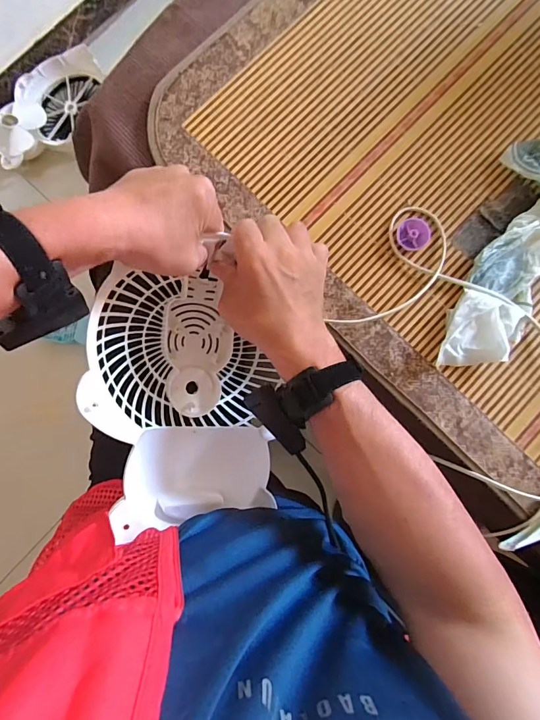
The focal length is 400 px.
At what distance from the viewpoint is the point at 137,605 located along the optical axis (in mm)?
205

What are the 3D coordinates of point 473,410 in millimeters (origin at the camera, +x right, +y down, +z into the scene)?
(212, 52, 413)

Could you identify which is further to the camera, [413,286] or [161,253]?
[413,286]

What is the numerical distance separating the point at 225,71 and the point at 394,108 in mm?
198

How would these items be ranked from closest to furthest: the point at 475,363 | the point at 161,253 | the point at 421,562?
the point at 421,562
the point at 161,253
the point at 475,363

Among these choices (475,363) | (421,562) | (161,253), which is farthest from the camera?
(475,363)

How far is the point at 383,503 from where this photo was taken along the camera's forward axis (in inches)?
11.72

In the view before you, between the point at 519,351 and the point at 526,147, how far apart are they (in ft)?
0.752

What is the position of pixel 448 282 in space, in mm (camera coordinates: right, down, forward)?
(194, -84, 431)

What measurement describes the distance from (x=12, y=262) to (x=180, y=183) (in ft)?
0.452

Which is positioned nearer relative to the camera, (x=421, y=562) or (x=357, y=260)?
(x=421, y=562)

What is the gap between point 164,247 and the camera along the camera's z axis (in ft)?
1.021

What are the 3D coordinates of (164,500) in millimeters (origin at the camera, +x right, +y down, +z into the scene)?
(-109, 146, 410)

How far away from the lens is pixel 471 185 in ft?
1.458

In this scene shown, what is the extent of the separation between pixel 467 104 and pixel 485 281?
0.698 feet

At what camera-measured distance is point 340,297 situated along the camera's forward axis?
0.433m

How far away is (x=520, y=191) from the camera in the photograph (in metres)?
0.441

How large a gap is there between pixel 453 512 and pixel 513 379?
20.4 cm

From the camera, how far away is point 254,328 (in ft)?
1.187

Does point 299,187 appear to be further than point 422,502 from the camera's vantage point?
Yes

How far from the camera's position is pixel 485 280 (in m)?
0.421

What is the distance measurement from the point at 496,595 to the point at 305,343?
8.87 inches

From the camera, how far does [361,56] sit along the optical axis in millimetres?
460
